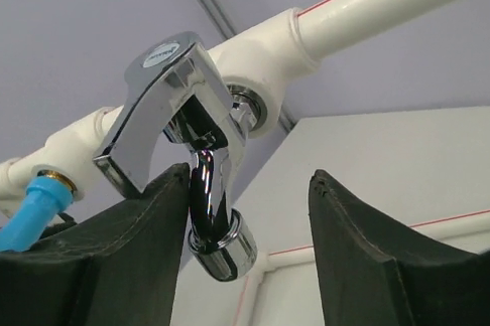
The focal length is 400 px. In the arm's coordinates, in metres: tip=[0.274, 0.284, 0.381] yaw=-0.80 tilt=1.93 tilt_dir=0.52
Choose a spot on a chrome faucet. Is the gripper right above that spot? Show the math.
Chrome faucet: pixel (164, 91)
Where the gripper would land: (247, 177)
Gap right in the image ≈ 0.002 m
Gap up in the image ≈ -0.014 m, ignoring height (the point only appears above the landing spot because of the viewpoint)
Image right, in the arm's axes = (cos(yaw), sin(yaw)) = (cos(-0.80), sin(-0.80)) = (0.697, -0.717)
Image up, in the arm's axes = (-sin(yaw), cos(yaw)) = (0.717, 0.697)
Move = gap right · image right + gap up · image up = 0.002 · (0.697, -0.717) + (-0.014) · (0.717, 0.697) = (-0.009, -0.011) m
New position = tip + move = (0.274, 0.284) + (-0.009, -0.011) = (0.265, 0.273) m
Length of the move = √((-0.009)² + (-0.011)²) = 0.014 m
Lined up (within 0.02 m)? 0.014 < 0.02, so yes
